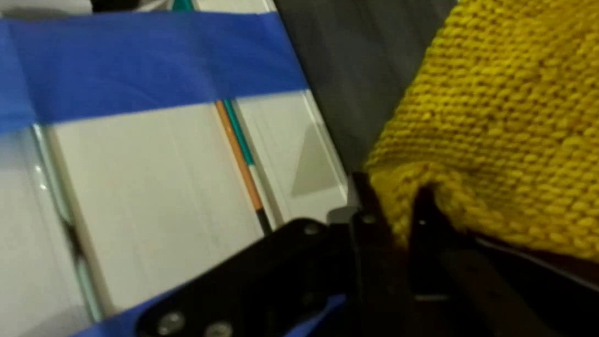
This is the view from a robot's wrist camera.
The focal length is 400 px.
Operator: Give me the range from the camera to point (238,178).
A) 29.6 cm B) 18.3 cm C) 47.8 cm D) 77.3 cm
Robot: B
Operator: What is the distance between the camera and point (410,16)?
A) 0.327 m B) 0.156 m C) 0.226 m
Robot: B
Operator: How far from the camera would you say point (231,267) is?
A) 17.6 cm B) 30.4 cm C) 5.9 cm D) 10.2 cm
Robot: D
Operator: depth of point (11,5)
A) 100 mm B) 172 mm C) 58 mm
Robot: B
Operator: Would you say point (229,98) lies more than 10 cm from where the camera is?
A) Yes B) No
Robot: A
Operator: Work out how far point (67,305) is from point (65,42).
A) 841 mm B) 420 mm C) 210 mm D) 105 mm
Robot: D
